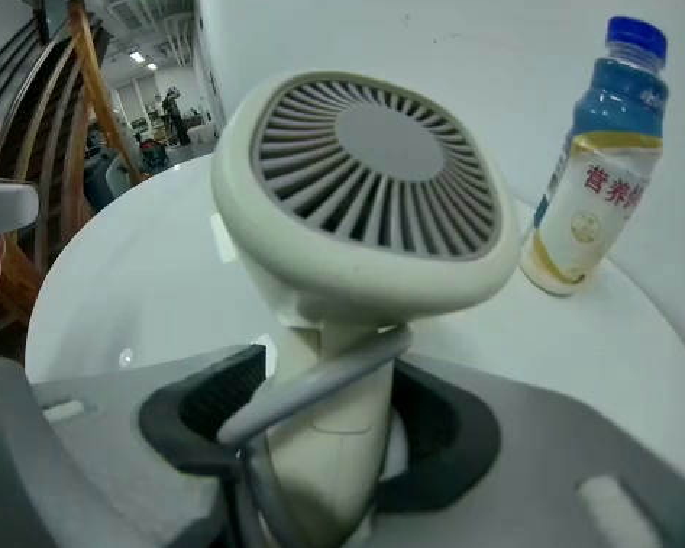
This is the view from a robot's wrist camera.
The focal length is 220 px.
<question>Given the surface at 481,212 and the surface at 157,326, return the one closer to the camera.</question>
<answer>the surface at 481,212</answer>
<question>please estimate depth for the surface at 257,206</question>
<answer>~4.2 cm</answer>
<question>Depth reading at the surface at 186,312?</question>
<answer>~15.8 cm</answer>
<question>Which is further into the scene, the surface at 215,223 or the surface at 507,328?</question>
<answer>the surface at 215,223</answer>
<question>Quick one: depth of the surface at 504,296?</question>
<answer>~16.0 cm</answer>
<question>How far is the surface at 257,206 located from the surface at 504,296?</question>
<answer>~19.3 cm</answer>
